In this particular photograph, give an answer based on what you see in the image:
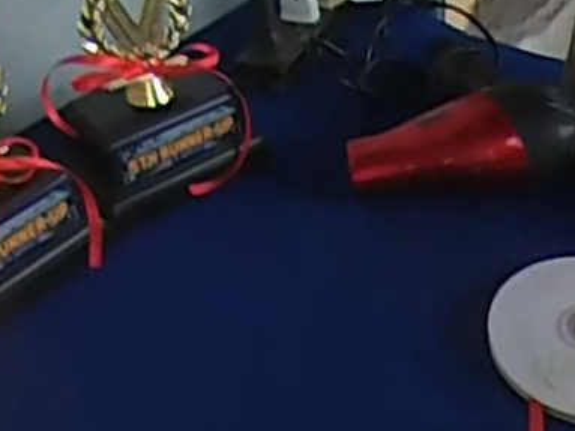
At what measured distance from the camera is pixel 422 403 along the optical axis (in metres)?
0.47

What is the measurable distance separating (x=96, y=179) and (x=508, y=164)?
25.0 centimetres

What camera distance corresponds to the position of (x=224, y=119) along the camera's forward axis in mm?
607

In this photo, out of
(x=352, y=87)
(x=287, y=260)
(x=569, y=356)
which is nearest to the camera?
(x=569, y=356)

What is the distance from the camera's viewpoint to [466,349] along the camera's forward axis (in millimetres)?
493

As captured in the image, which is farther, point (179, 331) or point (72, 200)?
point (72, 200)

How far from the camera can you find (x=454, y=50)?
66.7 cm

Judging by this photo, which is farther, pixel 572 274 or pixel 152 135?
pixel 152 135

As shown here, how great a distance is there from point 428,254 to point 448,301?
3.2 cm

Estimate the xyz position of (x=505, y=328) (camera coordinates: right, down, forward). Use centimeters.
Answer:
(11.4, 5.9, 49.9)

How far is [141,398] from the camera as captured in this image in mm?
484

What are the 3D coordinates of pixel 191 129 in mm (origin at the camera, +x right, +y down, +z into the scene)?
(-59, -53, 600)

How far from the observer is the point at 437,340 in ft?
1.64

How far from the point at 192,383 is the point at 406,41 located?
0.35 metres

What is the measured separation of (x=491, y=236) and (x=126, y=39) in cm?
24.4

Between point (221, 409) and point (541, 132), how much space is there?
0.25 metres

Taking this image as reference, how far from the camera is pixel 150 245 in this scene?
562 millimetres

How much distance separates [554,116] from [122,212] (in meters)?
0.27

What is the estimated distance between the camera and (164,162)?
0.60m

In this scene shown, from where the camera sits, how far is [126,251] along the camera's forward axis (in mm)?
562

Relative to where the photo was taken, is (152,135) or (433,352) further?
(152,135)

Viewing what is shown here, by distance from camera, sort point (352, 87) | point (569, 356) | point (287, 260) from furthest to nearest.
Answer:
point (352, 87)
point (287, 260)
point (569, 356)

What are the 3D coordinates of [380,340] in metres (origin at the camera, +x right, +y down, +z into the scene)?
(0.048, 0.064, 0.499)
